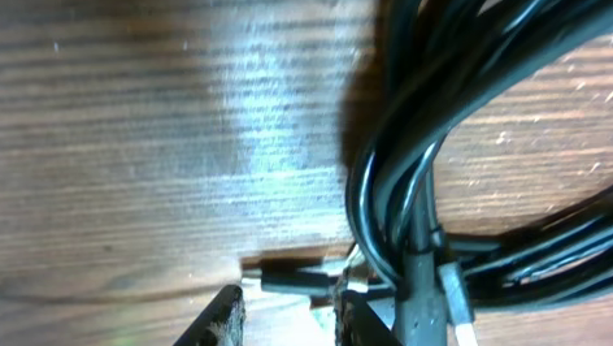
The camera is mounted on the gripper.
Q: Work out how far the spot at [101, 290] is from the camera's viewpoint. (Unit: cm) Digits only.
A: 14.0
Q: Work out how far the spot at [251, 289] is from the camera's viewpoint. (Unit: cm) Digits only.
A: 14.9
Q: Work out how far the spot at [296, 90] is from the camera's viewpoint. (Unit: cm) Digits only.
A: 8.6
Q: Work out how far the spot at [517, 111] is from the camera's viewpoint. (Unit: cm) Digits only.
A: 9.7
